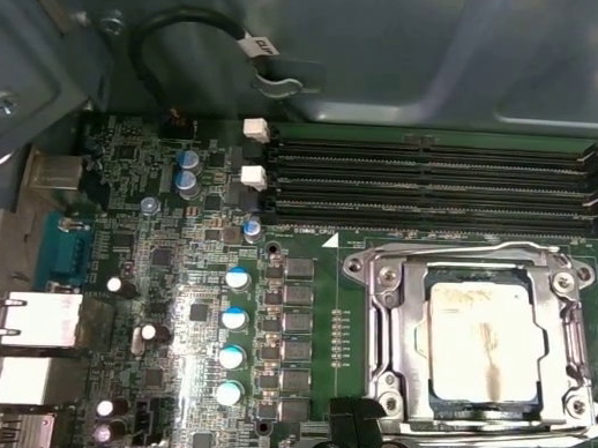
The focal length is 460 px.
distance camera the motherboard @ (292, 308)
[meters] 0.173 m
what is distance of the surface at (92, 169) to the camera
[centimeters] 17.4 cm
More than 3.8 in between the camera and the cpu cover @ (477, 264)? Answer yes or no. Yes
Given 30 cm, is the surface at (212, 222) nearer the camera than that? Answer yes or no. Yes
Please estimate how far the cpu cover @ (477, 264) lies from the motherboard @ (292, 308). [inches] 2.9 in
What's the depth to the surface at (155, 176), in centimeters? 19.1 cm
